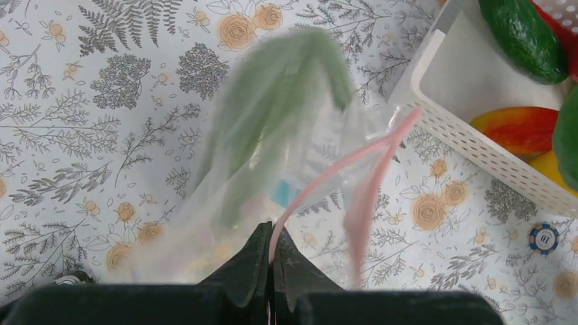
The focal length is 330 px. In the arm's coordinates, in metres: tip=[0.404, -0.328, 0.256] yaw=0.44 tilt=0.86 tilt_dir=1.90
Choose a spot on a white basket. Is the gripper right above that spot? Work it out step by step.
White basket: at (460, 80)
Where the gripper would land: (249, 201)
Offset right in the image ≈ 0.255 m
Offset up in the image ≈ 0.147 m
Image right, in the arm's axes = (cos(yaw), sin(yaw)) = (cos(0.44), sin(0.44)) = (0.905, 0.426)
Image up, in the arm's axes = (-sin(yaw), cos(yaw)) = (-0.426, 0.905)
Move = offset right × image right + offset up × image up = 0.255 × (0.905, 0.426) + 0.147 × (-0.426, 0.905) = (0.168, 0.242) m
New position = tip + move = (0.404, -0.328) + (0.168, 0.242) = (0.572, -0.086) m
Distance to move = √(0.168² + 0.242²) = 0.295 m
Lined up (within 0.02 m)? 0.295 ≥ 0.02, so no
